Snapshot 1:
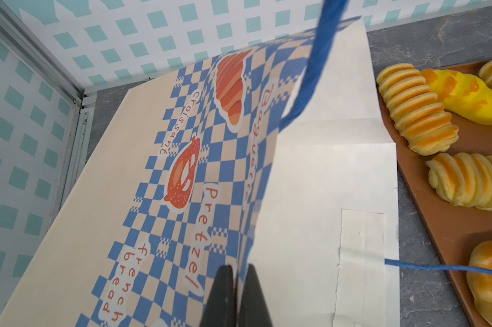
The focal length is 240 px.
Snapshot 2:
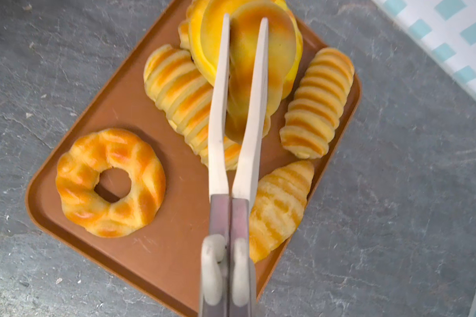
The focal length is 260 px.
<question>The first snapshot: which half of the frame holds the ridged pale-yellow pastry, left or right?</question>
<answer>right</answer>
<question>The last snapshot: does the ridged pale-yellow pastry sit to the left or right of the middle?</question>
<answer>right</answer>
